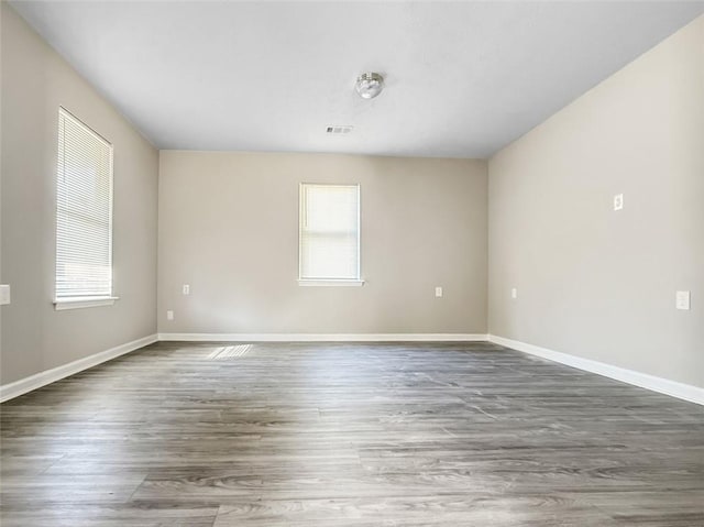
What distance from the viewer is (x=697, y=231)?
2.57m

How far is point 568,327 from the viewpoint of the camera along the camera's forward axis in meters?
3.78

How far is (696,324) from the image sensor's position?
256 cm

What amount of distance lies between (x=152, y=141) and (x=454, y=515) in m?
4.92

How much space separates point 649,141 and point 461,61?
4.68ft

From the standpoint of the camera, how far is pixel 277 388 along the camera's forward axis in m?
2.80

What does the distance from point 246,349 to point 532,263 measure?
3.16m

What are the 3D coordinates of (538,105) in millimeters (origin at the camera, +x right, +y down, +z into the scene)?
(1690, -1436, 3797)

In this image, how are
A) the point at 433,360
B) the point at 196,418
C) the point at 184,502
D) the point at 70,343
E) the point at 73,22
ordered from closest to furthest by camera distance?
the point at 184,502 < the point at 196,418 < the point at 73,22 < the point at 70,343 < the point at 433,360

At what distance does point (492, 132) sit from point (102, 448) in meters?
4.35

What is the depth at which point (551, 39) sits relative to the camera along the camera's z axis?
2746 mm

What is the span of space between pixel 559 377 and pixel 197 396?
8.51 ft

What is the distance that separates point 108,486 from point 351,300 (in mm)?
3969

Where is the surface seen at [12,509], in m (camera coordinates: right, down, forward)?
(-1.04, 0.76, 1.29)

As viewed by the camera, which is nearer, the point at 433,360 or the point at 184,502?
the point at 184,502

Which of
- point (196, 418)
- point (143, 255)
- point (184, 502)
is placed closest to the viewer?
point (184, 502)

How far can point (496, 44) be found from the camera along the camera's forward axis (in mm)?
2818

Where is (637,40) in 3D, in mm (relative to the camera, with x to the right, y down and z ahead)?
(1893, -1481, 2777)

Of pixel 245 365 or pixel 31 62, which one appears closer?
pixel 31 62

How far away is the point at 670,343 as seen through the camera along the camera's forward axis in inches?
108

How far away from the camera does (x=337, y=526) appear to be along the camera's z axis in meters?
1.21

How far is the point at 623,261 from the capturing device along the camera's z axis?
10.3 ft

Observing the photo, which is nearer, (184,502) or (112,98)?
(184,502)
